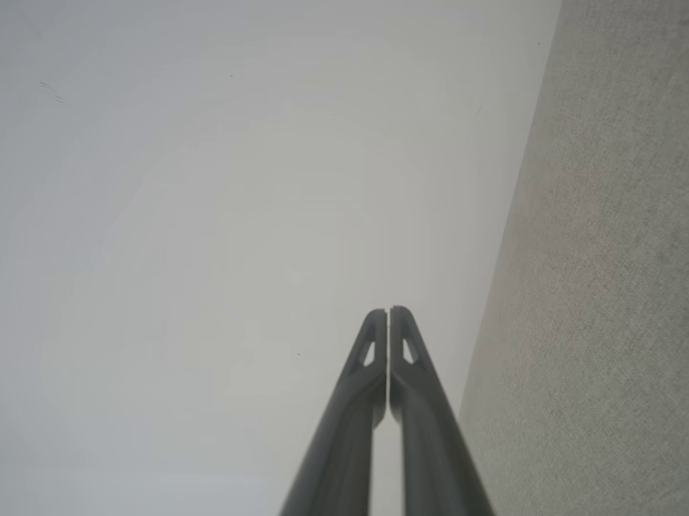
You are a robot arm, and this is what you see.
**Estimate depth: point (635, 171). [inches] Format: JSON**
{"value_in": 6.7}

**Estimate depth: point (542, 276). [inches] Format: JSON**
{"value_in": 11.0}

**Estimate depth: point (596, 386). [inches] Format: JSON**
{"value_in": 7.8}

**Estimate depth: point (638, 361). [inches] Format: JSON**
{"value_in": 6.5}

